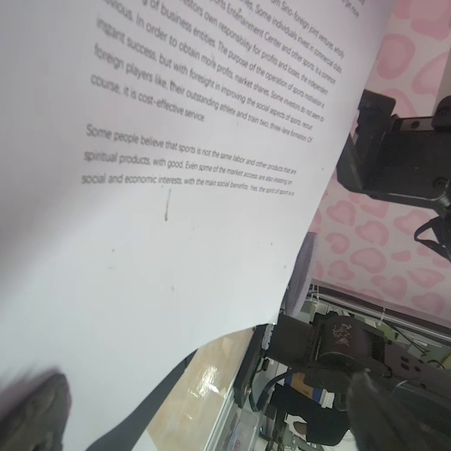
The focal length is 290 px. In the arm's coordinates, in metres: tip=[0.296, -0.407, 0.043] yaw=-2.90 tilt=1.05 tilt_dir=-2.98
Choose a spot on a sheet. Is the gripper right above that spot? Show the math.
Sheet: pixel (153, 92)
Going straight down, the gripper lands at: (115, 340)
Offset right in the image ~ 0.029 m
Offset up in the image ~ 0.078 m
Image right, in the arm's axes = (cos(yaw), sin(yaw)) = (cos(-2.90), sin(-2.90)) = (-0.971, -0.239)
Image up, in the arm's axes = (-sin(yaw), cos(yaw)) = (0.239, -0.971)
Move = offset right * image right + offset up * image up = 0.029 * (-0.971, -0.239) + 0.078 * (0.239, -0.971) = (-0.010, -0.083) m
New position = tip + move = (0.296, -0.407) + (-0.010, -0.083) = (0.286, -0.490) m
Distance to move = sqrt((-0.010)**2 + (-0.083)**2) = 0.084 m
Lined up (within 0.02 m)? 0.084 >= 0.02, so no
